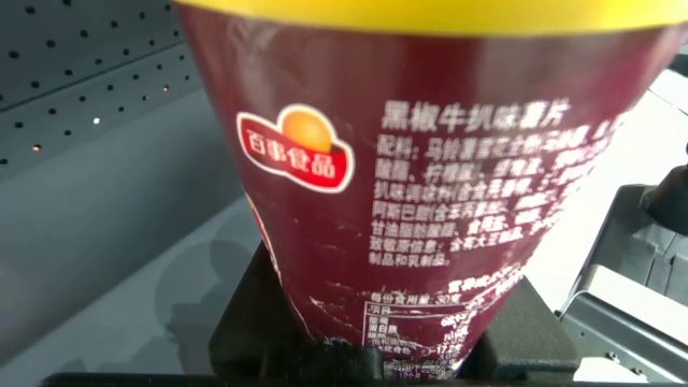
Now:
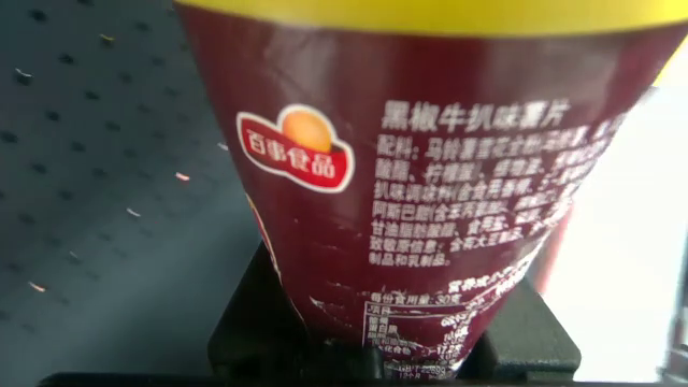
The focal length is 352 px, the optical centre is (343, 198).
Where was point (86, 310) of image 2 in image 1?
[56, 152]
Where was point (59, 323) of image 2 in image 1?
[31, 157]
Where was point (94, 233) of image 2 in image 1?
[71, 87]
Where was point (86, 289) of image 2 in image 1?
[58, 137]
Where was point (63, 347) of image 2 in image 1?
[32, 175]
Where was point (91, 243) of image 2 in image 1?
[68, 95]
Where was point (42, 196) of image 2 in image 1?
[28, 34]
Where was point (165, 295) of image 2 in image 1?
[128, 154]
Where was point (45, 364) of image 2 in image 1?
[14, 185]
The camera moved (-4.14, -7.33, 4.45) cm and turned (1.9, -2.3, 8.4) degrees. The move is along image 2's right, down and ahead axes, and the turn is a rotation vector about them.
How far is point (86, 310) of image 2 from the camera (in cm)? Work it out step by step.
In image 1: (56, 152)
Lens distortion: small
Corrected for the turn = (56, 152) rotated by (-1.9, 2.3, -8.4) degrees = (77, 205)
Parallax in y = 205 - 310 = -105 px
Pixels from centre = 205 - 198 = 7 px
Depth = (focal length * move down - pixels from centre * move ahead) / parallax = (352 * (-7.33) - 7 * 4.45) / (-105) = (-2580.16 - 31.15) / (-105) = -2611.31 / (-105) = 24.9 cm
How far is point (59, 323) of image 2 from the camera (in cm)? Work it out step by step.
In image 1: (31, 157)
Lens distortion: small
Corrected for the turn = (31, 157) rotated by (-1.9, 2.3, -8.4) degrees = (54, 213)
Parallax in y = 213 - 323 = -110 px
Pixels from centre = 213 - 198 = 15 px
Depth = (focal length * move down - pixels from centre * move ahead) / parallax = (352 * (-7.33) - 15 * 4.45) / (-110) = (-2580.16 - 66.75) / (-110) = -2646.91 / (-110) = 24.1 cm
